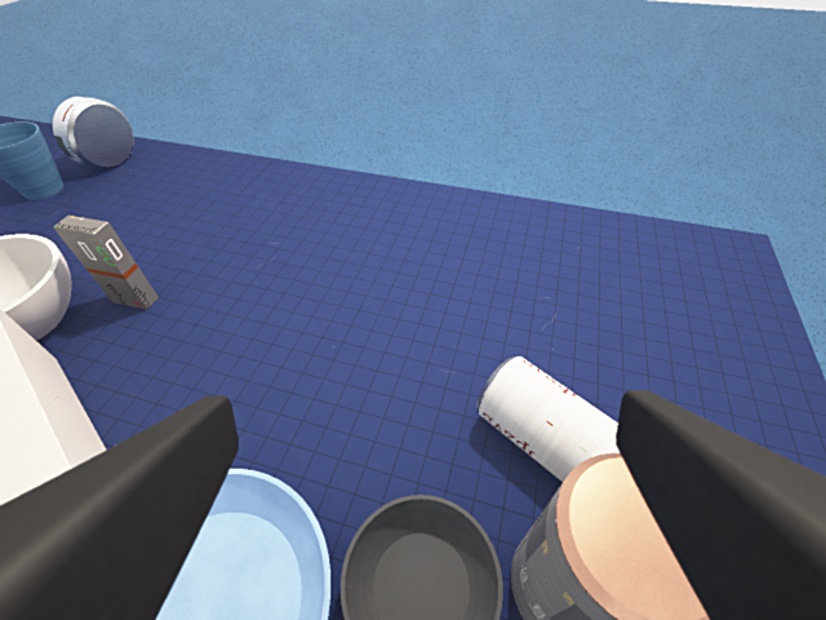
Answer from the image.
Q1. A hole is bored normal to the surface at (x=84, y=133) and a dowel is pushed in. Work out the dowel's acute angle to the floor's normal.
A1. Roughly 90°.

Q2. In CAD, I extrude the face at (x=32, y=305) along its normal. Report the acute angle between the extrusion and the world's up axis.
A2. Roughly 84°.

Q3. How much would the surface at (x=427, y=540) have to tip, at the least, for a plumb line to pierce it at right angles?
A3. Roughly 2°.

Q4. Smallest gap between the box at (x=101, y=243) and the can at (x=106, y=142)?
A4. Roughly 24.1 centimetres.

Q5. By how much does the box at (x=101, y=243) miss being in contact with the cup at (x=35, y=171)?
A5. Roughly 22.5 centimetres.

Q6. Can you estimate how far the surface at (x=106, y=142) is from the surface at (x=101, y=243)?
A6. Roughly 30.5 centimetres.

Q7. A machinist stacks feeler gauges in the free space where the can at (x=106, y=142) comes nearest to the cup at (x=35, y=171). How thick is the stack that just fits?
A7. Roughly 1.1 centimetres.

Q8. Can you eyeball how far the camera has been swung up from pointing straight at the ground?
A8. Roughly 42°.

